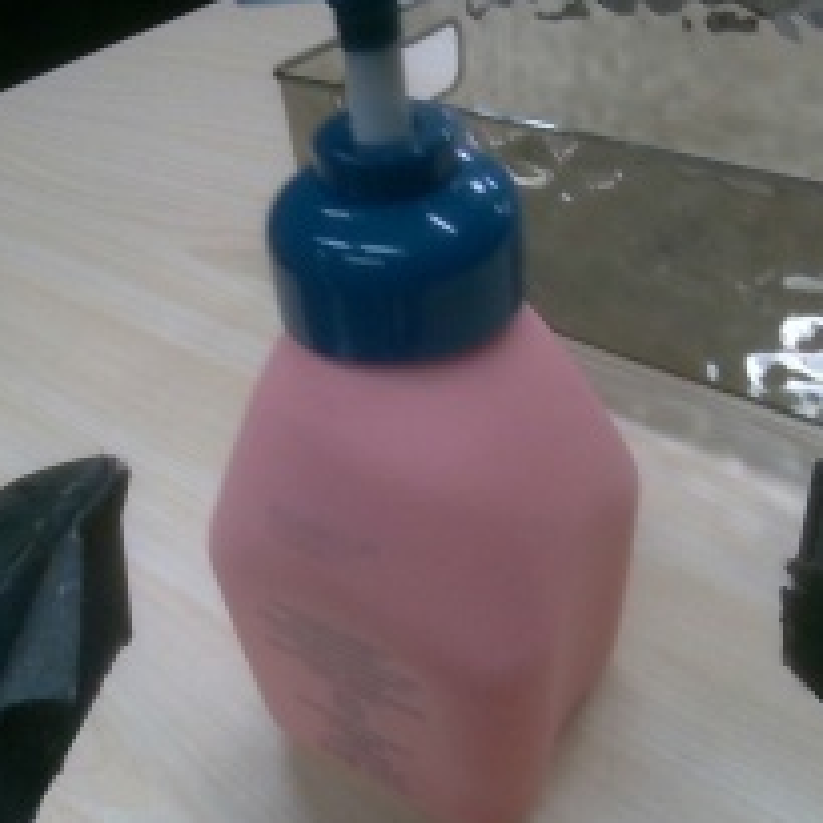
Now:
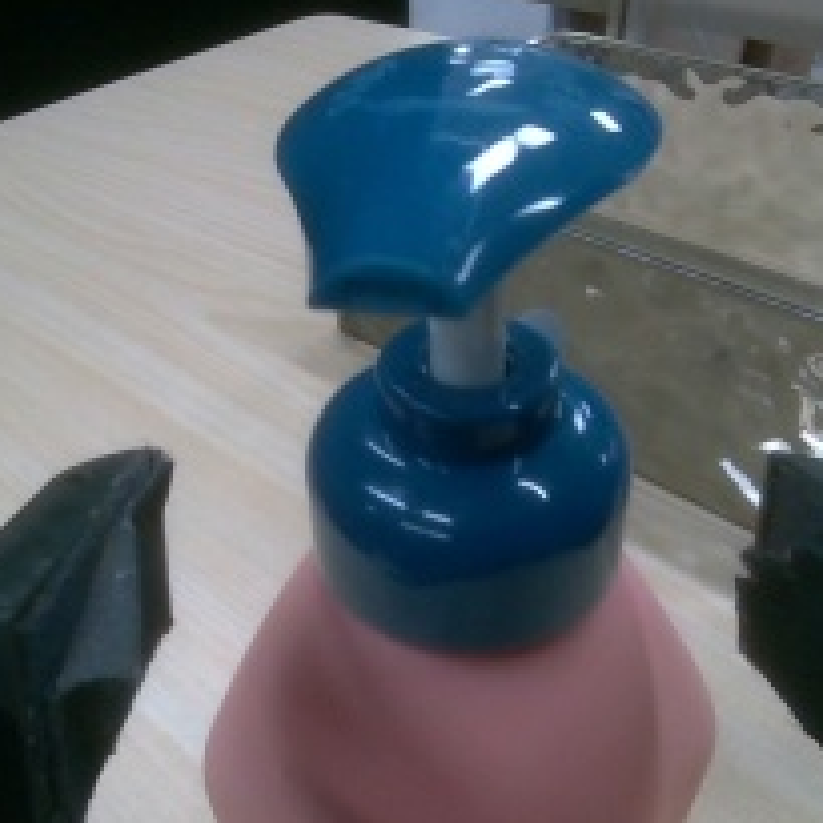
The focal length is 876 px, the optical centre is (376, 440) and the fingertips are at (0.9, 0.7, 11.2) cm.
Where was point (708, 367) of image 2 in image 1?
[647, 240]
